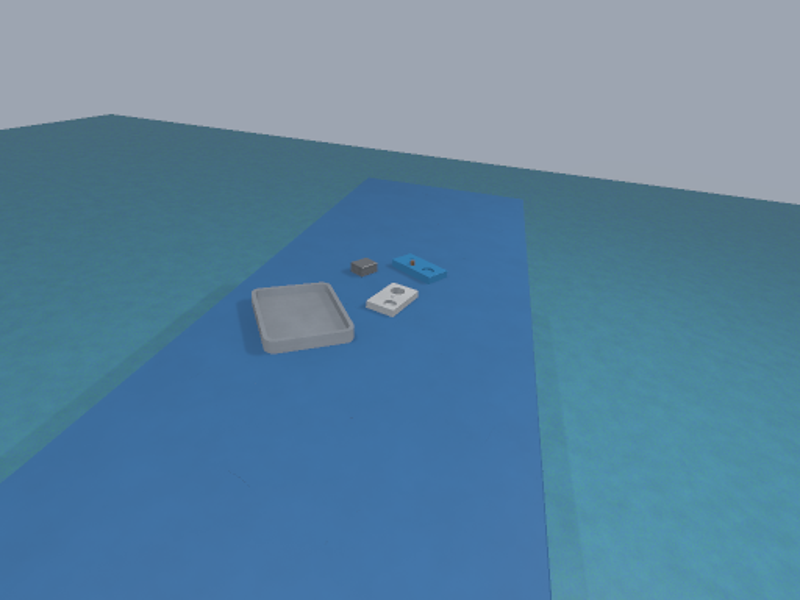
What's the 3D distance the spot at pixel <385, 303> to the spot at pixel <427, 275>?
5.2 inches
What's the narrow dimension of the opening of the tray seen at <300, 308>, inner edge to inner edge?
4.7 inches
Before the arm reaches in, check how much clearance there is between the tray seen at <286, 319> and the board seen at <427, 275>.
7.0 inches
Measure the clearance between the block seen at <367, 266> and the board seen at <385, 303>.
2.7 inches
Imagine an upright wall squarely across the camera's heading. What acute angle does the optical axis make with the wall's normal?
28°
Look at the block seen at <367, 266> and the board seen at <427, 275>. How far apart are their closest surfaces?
1.8 inches
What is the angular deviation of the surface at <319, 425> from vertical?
90°
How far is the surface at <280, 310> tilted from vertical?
90°
